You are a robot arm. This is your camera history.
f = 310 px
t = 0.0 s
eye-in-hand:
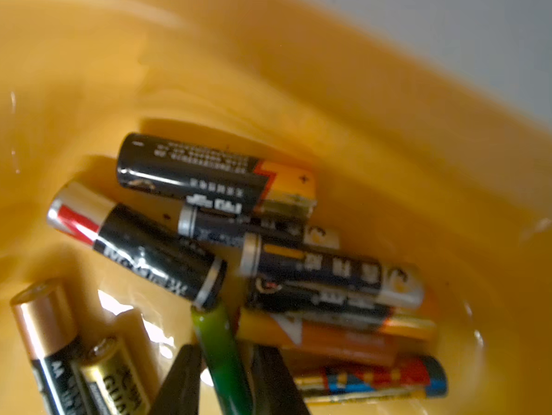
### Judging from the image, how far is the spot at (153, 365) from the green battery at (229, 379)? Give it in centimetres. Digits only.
2.7

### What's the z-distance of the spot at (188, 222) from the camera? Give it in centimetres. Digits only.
7.6

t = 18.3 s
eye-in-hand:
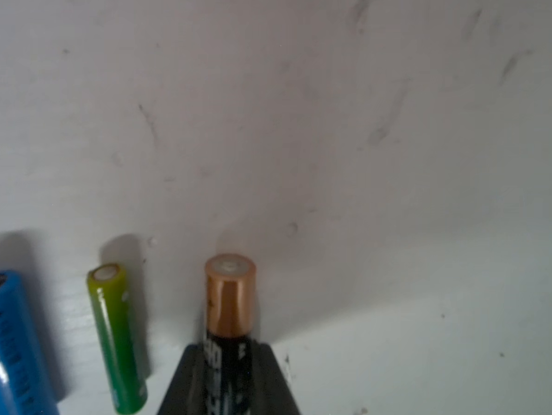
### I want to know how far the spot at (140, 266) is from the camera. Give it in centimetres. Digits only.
8.4

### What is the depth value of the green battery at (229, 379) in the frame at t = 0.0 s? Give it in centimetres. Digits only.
8.7

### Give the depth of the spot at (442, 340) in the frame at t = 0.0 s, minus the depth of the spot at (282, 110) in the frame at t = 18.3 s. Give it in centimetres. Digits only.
2.4

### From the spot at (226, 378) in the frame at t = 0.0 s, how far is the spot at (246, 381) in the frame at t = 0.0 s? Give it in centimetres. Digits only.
0.7

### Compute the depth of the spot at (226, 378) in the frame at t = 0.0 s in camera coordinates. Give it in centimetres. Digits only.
8.7

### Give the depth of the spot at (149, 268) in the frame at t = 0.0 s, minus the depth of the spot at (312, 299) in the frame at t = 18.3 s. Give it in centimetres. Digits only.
-2.7

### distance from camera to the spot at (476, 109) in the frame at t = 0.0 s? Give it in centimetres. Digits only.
9.1

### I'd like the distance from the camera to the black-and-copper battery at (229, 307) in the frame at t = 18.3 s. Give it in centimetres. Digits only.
8.0

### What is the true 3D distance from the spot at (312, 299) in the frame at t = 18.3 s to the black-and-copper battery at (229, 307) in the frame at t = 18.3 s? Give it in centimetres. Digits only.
3.2

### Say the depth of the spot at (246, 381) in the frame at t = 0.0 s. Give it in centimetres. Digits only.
9.1

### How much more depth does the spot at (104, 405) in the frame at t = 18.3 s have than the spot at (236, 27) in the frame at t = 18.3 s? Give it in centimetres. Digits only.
2.7

